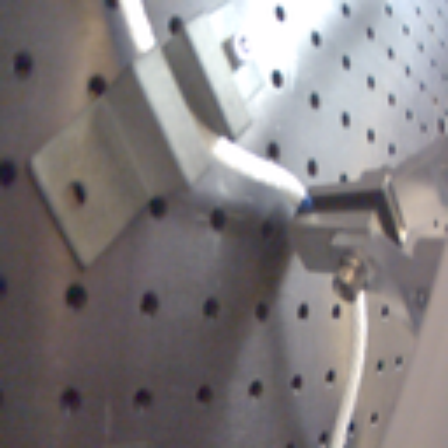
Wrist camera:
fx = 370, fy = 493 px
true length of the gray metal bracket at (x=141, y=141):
0.044 metres
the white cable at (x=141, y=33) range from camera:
0.117 metres
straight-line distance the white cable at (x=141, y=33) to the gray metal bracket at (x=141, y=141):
0.035 metres
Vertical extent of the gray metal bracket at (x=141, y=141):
0.028 metres
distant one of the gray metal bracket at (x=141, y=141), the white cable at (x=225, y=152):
the white cable
